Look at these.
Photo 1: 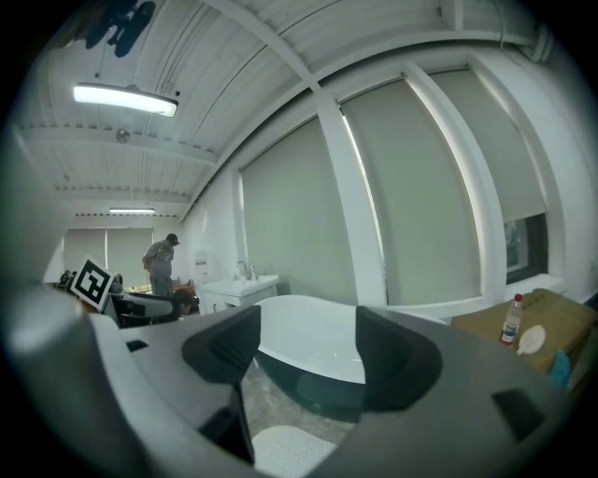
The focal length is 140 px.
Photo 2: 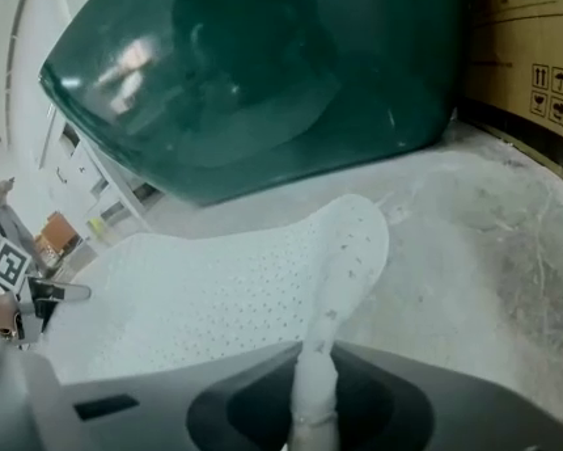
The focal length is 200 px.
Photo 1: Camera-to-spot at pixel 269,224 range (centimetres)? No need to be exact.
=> 176
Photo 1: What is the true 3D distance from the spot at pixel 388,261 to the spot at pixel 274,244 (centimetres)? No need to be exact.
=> 125
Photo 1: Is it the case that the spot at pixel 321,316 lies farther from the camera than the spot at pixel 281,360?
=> Yep.
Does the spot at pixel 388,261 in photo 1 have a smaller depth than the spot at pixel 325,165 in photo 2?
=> Nope.
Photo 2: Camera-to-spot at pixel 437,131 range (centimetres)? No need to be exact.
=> 32
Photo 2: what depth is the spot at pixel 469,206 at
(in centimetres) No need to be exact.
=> 19
